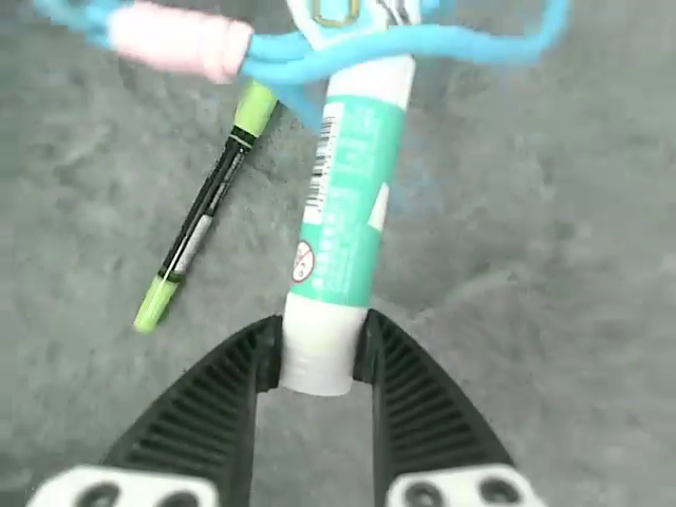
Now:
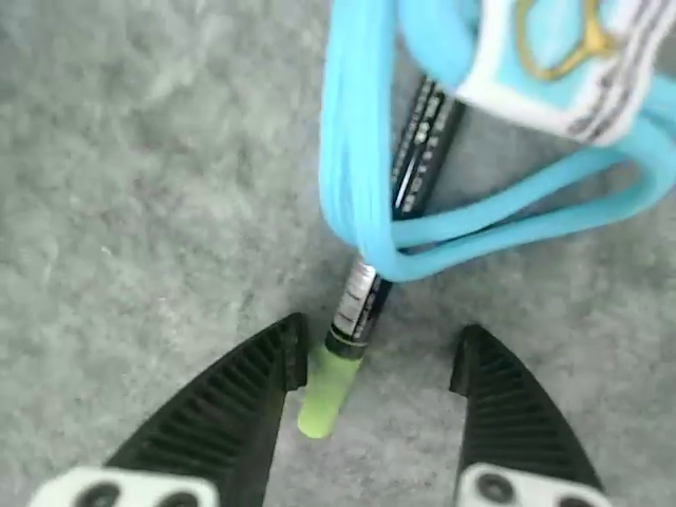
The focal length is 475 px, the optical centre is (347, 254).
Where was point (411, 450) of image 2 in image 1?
hidden
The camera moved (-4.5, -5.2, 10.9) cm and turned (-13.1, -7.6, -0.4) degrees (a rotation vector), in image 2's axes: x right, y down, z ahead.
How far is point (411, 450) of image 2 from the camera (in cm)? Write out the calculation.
Same point in image 1: hidden, so can't triangulate
Depth ~ 13.4 cm
